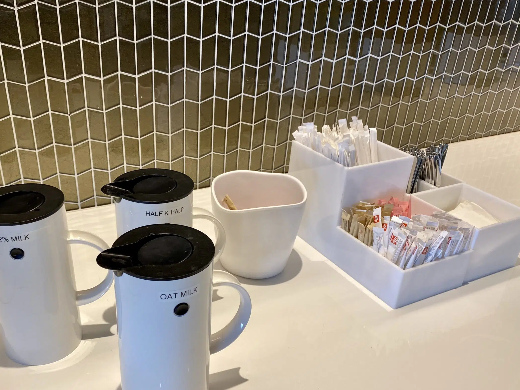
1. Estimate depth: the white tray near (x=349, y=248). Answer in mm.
990 mm.
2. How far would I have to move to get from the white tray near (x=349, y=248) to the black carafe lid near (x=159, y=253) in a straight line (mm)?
408 mm.
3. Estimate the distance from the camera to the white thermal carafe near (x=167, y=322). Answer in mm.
669 mm.
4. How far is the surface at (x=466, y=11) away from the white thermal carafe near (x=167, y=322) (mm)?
1066 mm.
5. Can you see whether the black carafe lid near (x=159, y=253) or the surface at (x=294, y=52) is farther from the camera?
The surface at (x=294, y=52).
